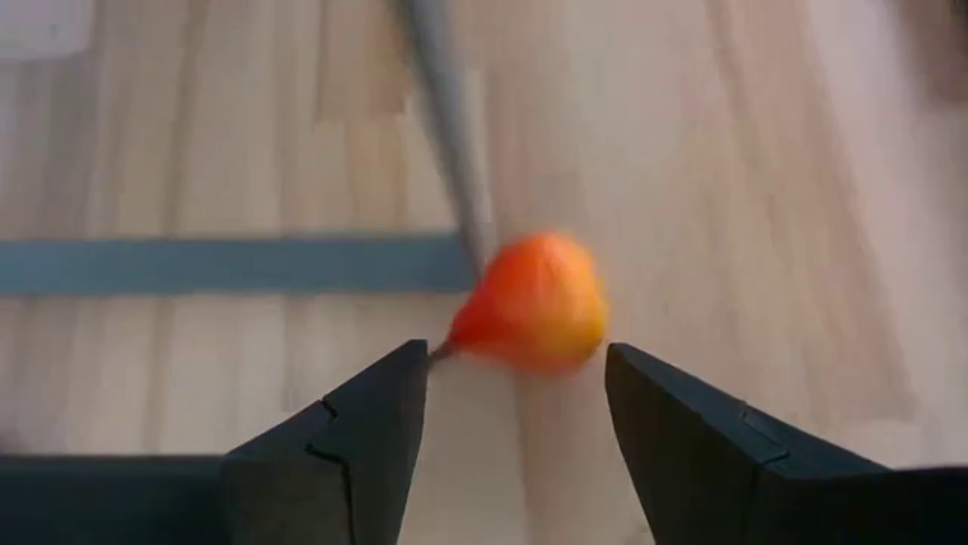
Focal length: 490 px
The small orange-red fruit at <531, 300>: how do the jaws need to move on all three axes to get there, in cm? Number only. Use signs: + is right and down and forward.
[0.1, -1.1, 0.8]
